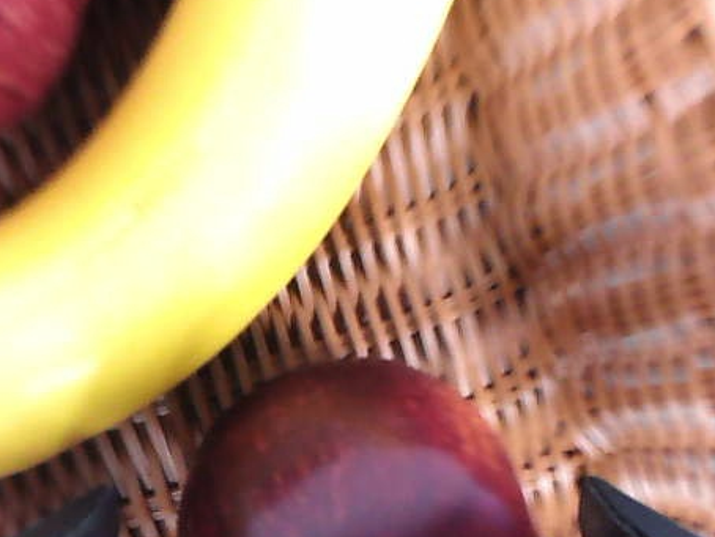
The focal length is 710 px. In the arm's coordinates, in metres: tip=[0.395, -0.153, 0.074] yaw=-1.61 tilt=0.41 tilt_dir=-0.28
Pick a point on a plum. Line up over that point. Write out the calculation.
Plum: pixel (364, 534)
Going straight down, the gripper lands at: (357, 502)
Offset right in the picture ≈ -0.001 m
Offset up in the picture ≈ -0.001 m
Picture right, in the arm's axes = (cos(yaw), sin(yaw)) = (cos(-1.61), sin(-1.61)) = (-0.039, -0.999)
Picture up, in the arm's axes = (-sin(yaw), cos(yaw)) = (0.999, -0.039)
Move = offset right × picture right + offset up × picture up = -0.001 × (-0.039, -0.999) + (-0.001) × (0.999, -0.039) = (-0.001, 0.001) m
Target = tip + move = (0.395, -0.153) + (-0.001, 0.001) = (0.394, -0.152) m
Length of the move = √((-0.001)² + 0.001²) = 0.001 m
Lined up already (within 0.02 m)? 0.001 < 0.02, so yes
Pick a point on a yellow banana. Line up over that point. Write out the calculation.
Yellow banana: pixel (137, 251)
Going straight down, the gripper lands at: (357, 502)
Offset right in the picture ≈ -0.036 m
Offset up in the picture ≈ 0.043 m
Picture right, in the arm's axes = (cos(yaw), sin(yaw)) = (cos(-1.61), sin(-1.61)) = (-0.039, -0.999)
Picture up, in the arm's axes = (-sin(yaw), cos(yaw)) = (0.999, -0.039)
Move = offset right × picture right + offset up × picture up = -0.036 × (-0.039, -0.999) + 0.043 × (0.999, -0.039) = (0.044, 0.034) m
Target = tip + move = (0.395, -0.153) + (0.044, 0.034) = (0.439, -0.119) m
Length of the move = √(0.044² + 0.034²) = 0.056 m
Lined up already (within 0.02 m)? 0.056 ≥ 0.02, so no
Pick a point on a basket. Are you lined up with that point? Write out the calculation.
Basket: pixel (622, 268)
Going straight down, the gripper lands at: (357, 502)
Offset right in the picture ≈ 0.053 m
Offset up in the picture ≈ 0.042 m
Picture right, in the arm's axes = (cos(yaw), sin(yaw)) = (cos(-1.61), sin(-1.61)) = (-0.039, -0.999)
Picture up, in the arm's axes = (-sin(yaw), cos(yaw)) = (0.999, -0.039)
Move = offset right × picture right + offset up × picture up = 0.053 × (-0.039, -0.999) + 0.042 × (0.999, -0.039) = (0.040, -0.055) m
Target = tip + move = (0.395, -0.153) + (0.040, -0.055) = (0.435, -0.208) m
Length of the move = √(0.040² + (-0.055)²) = 0.068 m
Lined up (within 0.02 m)? 0.068 ≥ 0.02, so no
